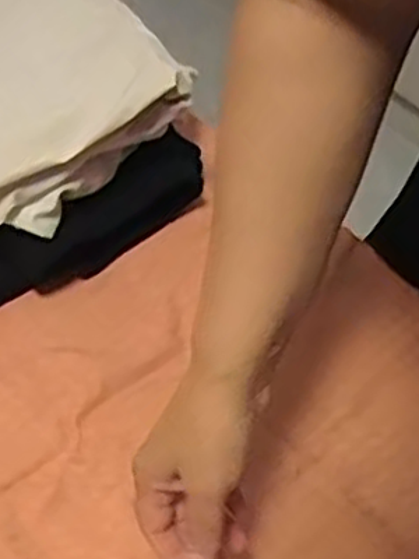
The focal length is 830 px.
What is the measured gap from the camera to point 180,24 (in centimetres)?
186.0

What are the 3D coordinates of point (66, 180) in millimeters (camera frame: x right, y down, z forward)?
(-110, -75, 637)

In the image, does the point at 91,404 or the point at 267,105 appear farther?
the point at 91,404

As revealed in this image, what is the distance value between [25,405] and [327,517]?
0.242 m

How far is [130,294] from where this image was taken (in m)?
0.702

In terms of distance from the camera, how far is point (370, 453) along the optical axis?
641mm

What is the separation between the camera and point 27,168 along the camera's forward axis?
61.0 centimetres

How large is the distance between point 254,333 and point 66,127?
0.254m

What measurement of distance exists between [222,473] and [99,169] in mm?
306

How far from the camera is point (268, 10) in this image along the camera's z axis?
0.413 meters

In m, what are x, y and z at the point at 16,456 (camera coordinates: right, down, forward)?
(-0.147, 0.134, 0.612)

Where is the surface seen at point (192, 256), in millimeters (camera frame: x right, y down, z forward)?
(-16, -19, 727)

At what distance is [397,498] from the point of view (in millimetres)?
624

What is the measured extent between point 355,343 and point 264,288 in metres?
0.256

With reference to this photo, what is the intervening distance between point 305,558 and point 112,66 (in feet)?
1.279

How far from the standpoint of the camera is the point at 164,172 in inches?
27.54

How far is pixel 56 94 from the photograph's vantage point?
636 mm

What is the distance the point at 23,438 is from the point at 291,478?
20.6cm

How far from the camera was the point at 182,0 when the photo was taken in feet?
6.130
